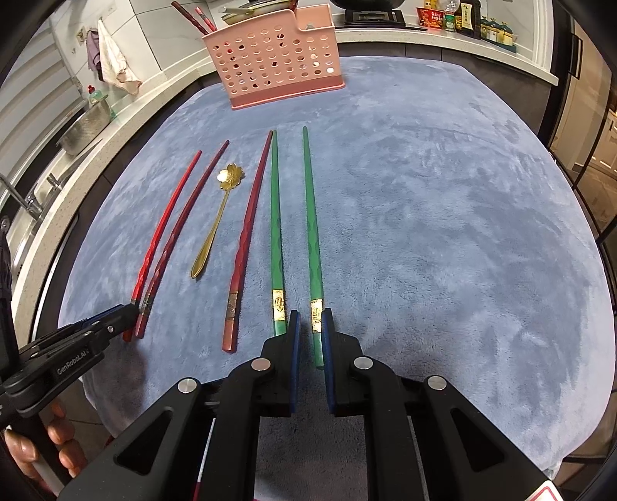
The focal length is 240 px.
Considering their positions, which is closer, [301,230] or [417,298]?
[417,298]

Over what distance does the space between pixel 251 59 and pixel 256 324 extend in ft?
1.123

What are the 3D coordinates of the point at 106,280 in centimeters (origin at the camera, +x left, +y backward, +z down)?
(23.3, -19.9, 2.5)

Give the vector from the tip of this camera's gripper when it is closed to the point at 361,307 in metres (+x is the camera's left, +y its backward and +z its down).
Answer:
(-0.029, -0.006, -0.008)

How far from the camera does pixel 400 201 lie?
16.7 cm

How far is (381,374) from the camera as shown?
6.8cm

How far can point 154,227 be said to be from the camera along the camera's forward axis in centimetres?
21.5

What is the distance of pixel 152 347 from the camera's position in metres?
0.149

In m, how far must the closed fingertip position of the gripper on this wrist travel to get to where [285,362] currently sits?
0.051

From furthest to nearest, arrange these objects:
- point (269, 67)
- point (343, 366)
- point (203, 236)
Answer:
1. point (269, 67)
2. point (203, 236)
3. point (343, 366)

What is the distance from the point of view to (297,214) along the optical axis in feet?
0.589

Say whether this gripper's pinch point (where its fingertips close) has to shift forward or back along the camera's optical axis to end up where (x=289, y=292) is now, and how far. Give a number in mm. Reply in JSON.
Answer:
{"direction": "forward", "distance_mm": 21}

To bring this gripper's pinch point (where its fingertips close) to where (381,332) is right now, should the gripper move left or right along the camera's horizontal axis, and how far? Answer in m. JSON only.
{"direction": "right", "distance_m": 0.039}

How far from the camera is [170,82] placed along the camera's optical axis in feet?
1.642

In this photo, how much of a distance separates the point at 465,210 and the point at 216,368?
0.207 metres

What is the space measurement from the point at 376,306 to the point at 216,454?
0.375ft

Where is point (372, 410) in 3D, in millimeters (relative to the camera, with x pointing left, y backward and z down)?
(-17, -54, 41)

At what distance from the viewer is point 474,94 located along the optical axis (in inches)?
9.64

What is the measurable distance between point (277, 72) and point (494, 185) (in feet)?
1.028

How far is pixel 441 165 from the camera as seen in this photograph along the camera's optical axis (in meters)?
0.177

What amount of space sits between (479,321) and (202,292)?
0.616 ft

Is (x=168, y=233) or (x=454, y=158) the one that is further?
(x=168, y=233)

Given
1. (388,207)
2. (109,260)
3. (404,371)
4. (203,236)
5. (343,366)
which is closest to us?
(343,366)

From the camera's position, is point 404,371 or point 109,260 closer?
point 404,371

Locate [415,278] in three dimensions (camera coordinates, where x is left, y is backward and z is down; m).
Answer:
(-0.064, -0.137, 0.011)

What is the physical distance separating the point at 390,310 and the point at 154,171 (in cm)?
35.6

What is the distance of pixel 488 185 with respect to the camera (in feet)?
0.518
